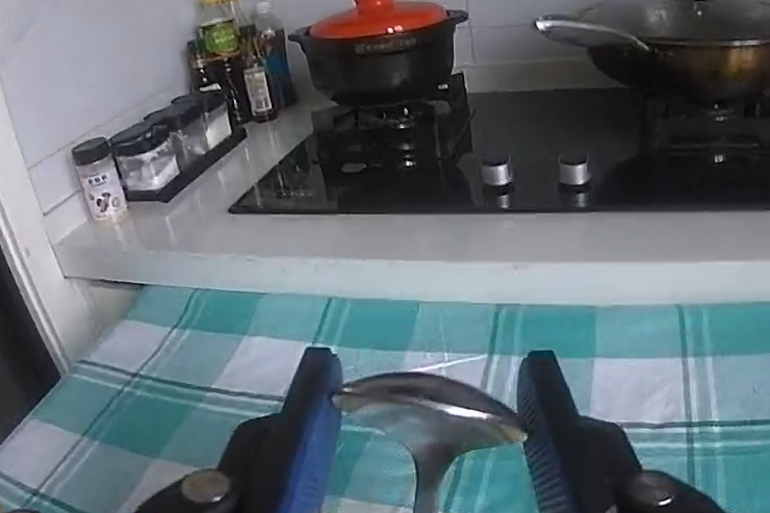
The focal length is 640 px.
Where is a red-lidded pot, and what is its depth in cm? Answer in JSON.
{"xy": [387, 50], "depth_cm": 79.5}
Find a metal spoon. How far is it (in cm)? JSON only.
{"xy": [439, 417], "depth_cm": 11.2}
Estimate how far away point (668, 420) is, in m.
0.451
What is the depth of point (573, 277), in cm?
58.6
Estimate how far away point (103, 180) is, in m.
0.778
